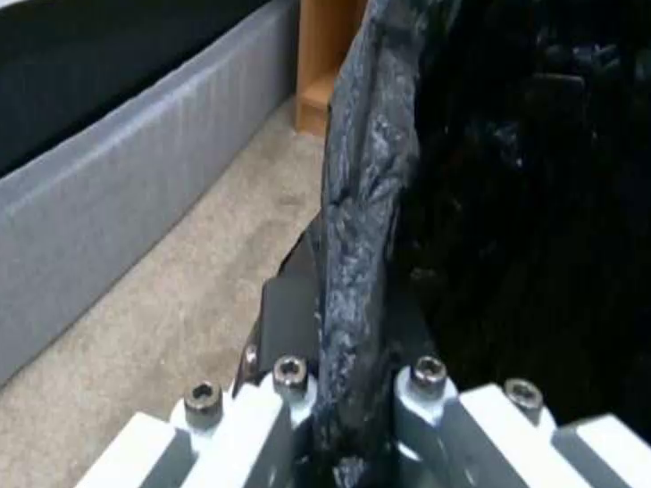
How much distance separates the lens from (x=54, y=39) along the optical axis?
0.511 meters

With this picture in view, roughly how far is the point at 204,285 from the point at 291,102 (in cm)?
54.2

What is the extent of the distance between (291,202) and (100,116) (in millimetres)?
365

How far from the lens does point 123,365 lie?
0.571 m

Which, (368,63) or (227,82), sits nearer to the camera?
(368,63)

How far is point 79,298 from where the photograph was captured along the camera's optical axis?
23.52 inches

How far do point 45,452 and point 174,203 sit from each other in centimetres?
36.4

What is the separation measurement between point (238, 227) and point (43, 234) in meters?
0.330

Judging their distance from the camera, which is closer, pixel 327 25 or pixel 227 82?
pixel 227 82

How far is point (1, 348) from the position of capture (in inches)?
19.87

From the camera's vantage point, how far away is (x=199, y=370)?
0.582 metres

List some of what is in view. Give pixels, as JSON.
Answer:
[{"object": "black liner", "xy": [363, 218]}]

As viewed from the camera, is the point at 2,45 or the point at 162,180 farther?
the point at 162,180

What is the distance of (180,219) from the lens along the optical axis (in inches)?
30.44

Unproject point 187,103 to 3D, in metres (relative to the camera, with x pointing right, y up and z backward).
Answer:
(-0.233, 0.178, -0.722)

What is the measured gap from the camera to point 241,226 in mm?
791

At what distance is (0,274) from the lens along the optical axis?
48.5 centimetres

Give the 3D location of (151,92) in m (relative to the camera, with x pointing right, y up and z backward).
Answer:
(-0.271, 0.177, -0.664)
